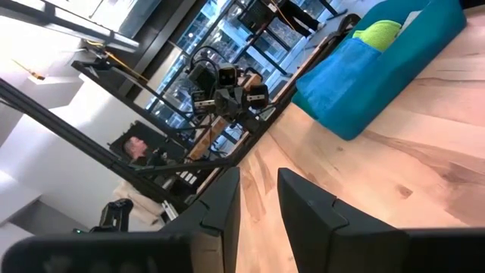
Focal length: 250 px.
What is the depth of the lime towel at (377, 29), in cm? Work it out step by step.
True span ≈ 4.5 cm
Endpoints: (370, 45), (382, 19)
Apparent span = sqrt((382 - 370)^2 + (45 - 19)^2) = 29 px
Depth = focal length * true span / apparent span = 250 * 4.5 / 29 = 38.8 cm
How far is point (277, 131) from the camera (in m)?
0.680
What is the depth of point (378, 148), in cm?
33.1
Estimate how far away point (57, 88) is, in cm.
311.7
